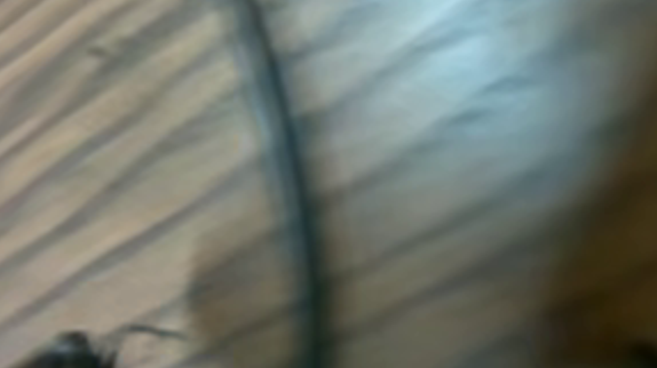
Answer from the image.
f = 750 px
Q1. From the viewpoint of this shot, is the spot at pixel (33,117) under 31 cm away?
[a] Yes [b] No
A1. [a] Yes

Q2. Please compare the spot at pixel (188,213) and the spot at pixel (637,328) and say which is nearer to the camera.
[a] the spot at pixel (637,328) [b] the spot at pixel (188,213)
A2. [a] the spot at pixel (637,328)

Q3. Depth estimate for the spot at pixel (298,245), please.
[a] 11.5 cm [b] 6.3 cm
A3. [a] 11.5 cm

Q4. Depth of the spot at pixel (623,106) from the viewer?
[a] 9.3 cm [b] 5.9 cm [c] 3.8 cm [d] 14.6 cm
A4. [a] 9.3 cm

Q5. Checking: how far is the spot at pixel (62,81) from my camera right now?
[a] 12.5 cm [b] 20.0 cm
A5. [a] 12.5 cm

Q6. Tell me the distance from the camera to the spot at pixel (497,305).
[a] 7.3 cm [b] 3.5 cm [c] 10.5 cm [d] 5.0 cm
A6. [c] 10.5 cm

